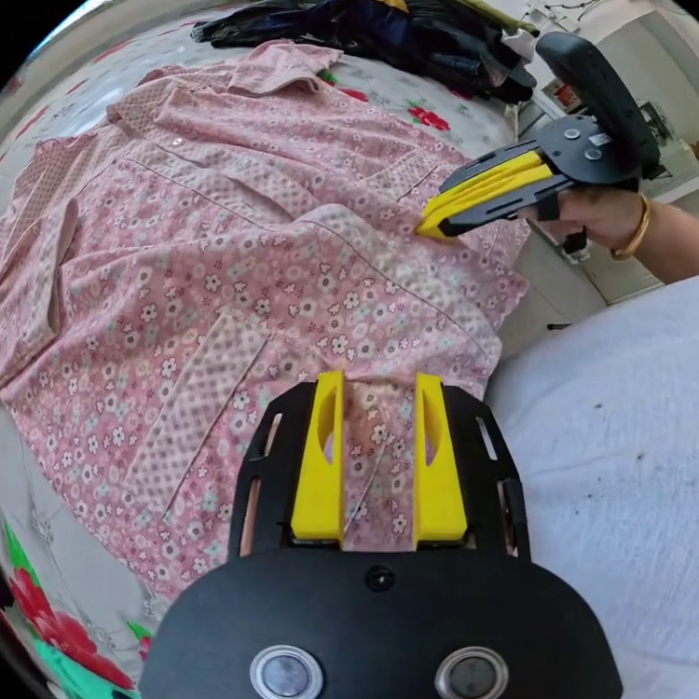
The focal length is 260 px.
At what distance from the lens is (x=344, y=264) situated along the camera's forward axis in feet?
0.777

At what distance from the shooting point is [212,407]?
0.658ft

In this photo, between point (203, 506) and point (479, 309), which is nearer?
point (203, 506)

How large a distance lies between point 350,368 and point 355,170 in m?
0.259

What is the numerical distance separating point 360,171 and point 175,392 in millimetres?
323

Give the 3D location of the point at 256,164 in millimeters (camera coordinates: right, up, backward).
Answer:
(-115, 219, -262)

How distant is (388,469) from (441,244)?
0.238m

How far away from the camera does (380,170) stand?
30.8cm

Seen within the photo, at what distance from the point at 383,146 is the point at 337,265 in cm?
25.0

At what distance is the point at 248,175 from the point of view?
0.831 feet

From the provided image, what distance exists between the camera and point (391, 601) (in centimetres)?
3.7

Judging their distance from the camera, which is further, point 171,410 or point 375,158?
point 375,158

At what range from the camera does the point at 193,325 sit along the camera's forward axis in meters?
0.216

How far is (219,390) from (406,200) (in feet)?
0.969

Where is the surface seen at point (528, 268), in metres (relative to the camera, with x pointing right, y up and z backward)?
(1.314, 0.644, -1.625)

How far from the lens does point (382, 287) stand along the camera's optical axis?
0.794 ft

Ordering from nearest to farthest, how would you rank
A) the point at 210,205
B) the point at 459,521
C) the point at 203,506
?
the point at 459,521 → the point at 203,506 → the point at 210,205

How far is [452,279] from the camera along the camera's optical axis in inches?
10.41

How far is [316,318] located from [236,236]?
10.1cm

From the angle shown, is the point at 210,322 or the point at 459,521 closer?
the point at 459,521

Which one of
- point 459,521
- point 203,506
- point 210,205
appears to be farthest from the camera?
point 210,205

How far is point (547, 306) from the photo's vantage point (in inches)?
62.19

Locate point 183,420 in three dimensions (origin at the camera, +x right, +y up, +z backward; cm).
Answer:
(-14.1, -5.5, -19.3)
